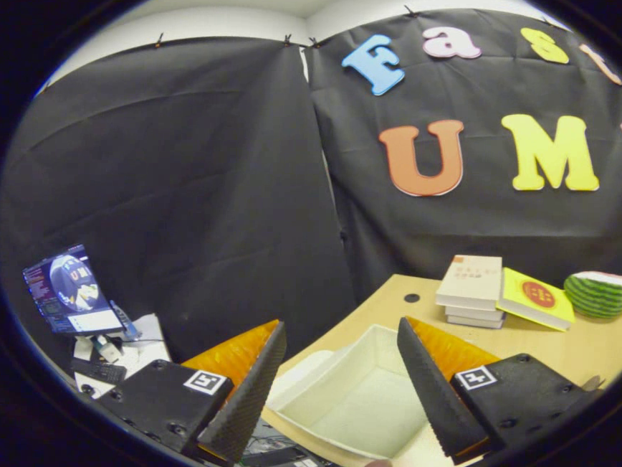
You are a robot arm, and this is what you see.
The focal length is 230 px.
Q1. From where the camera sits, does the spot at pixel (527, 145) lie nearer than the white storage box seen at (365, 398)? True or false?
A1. false

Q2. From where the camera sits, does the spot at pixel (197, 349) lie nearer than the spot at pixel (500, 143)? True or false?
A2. false

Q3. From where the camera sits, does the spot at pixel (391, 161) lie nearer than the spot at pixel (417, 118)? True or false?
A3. false

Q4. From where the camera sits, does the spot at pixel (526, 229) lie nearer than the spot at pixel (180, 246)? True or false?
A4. true

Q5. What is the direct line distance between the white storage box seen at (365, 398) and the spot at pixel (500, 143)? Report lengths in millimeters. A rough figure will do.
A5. 863

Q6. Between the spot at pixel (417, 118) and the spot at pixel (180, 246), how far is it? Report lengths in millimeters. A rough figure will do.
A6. 987

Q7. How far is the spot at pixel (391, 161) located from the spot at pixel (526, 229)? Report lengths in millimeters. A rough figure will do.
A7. 577

